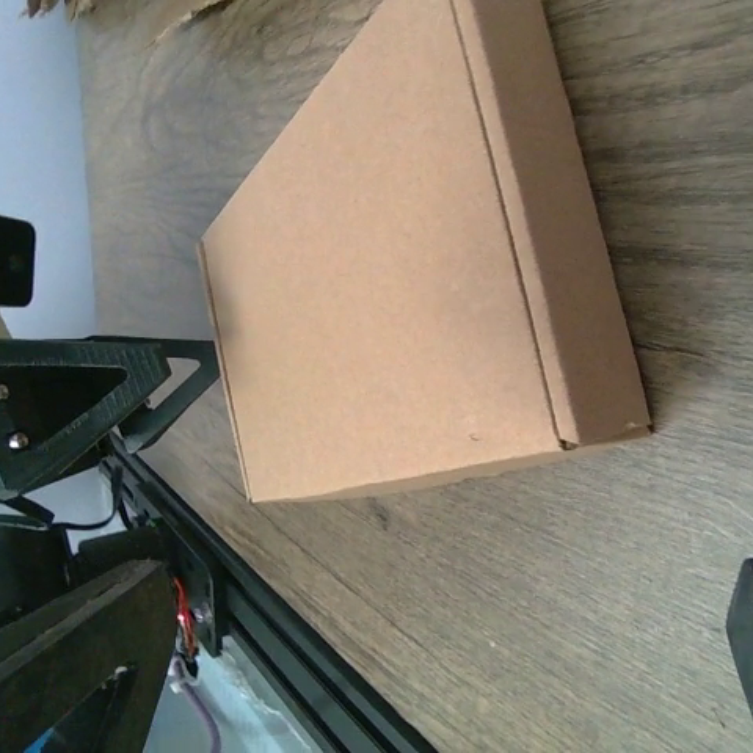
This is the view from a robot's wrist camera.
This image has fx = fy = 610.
1. What side-to-side motion aligns the claw with the shallow brown cardboard box near x=422, y=328?
0.008m to the left.
2. On the wrist camera, does the arm need to shift up or down to be pointed dead at the shallow brown cardboard box near x=422, y=328?
[A] up
[B] down
[A] up
3. Is the gripper going to be short of the shallow brown cardboard box near x=422, y=328 even after moving 0.05m in the direction it points?
[A] No
[B] Yes
[B] Yes
